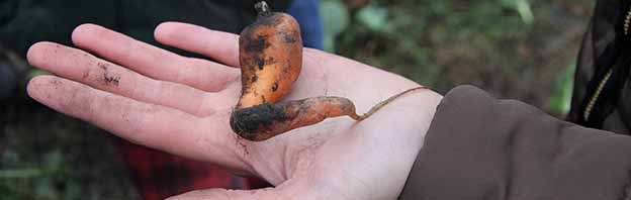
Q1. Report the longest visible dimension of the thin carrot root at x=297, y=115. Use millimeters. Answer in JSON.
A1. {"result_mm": 86}

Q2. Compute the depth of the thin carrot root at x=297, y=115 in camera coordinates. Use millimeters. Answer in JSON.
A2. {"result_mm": 488}

